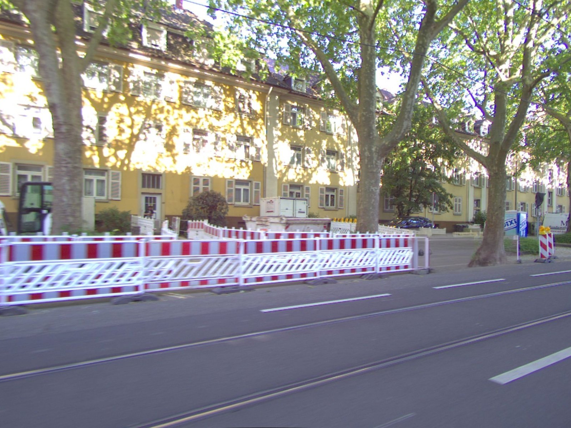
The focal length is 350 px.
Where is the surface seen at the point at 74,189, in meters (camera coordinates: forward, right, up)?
(8.62, -5.34, 0.58)

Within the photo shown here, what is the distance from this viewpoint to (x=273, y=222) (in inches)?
476

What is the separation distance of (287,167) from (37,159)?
15.8 metres

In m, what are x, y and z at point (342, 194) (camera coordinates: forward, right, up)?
(29.52, 4.72, 1.54)

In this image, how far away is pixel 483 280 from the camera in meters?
8.85

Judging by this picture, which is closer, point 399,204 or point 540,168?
point 399,204

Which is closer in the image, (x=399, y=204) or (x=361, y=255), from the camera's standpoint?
(x=361, y=255)

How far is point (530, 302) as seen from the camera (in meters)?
6.74

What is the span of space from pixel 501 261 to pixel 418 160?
1574cm

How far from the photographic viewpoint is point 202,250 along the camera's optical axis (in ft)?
23.4

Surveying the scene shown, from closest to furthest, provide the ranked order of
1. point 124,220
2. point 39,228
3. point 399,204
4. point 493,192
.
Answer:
point 39,228 < point 124,220 < point 493,192 < point 399,204

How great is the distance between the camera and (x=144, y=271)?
7157mm

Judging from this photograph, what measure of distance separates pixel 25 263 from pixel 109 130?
14.4 metres

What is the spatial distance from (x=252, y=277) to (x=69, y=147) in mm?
5549

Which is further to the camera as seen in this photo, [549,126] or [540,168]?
[540,168]

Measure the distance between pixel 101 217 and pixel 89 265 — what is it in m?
10.9

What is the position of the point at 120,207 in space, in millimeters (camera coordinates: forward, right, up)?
(19621, -9445, 361)

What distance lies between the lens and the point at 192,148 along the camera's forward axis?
885 inches

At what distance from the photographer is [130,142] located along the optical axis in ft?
65.1

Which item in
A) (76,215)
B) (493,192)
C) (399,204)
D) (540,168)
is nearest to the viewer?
(76,215)

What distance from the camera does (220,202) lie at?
69.8 feet

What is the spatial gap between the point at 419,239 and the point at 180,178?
600 inches

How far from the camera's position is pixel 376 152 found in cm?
1421
